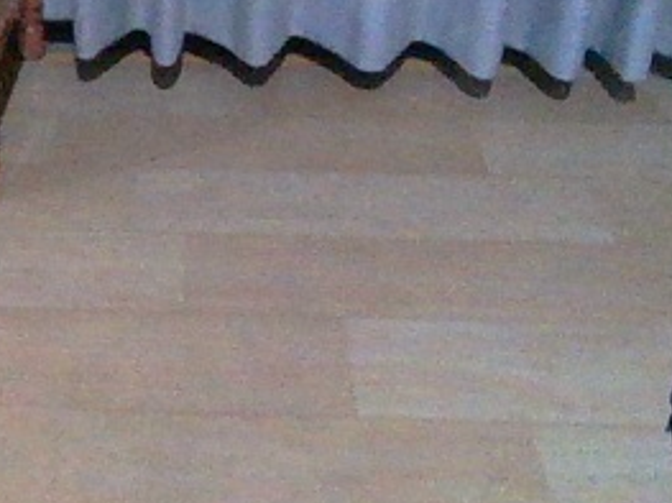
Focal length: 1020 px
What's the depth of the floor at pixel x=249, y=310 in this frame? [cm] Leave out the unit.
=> 96.2
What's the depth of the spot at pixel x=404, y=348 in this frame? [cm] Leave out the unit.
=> 94.2
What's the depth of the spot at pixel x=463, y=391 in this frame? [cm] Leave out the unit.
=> 90.5
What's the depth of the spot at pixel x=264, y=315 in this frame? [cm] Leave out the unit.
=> 96.1
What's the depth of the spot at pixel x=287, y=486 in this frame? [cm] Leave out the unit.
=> 79.8
